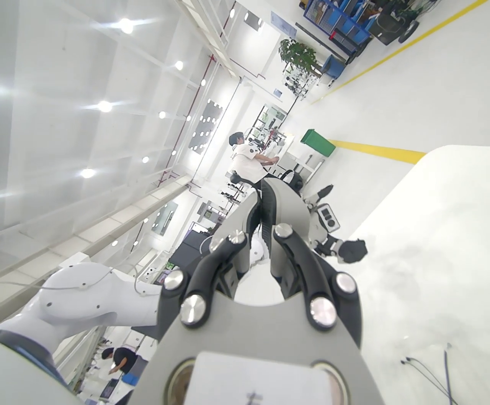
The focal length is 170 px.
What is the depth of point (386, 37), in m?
2.695
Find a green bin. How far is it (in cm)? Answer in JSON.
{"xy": [312, 138], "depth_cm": 254.9}
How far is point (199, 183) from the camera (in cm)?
670.8
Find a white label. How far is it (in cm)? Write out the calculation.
Position in the image: (222, 379)
Edges: (191, 378), (328, 378)
Apparent span = 328 - 191 = 137 px
True span ≈ 3.5 cm
Distance from the camera = focal length × true span / apparent span = 170 × 3.5 / 137 = 4.3 cm
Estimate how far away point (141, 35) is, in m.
3.734
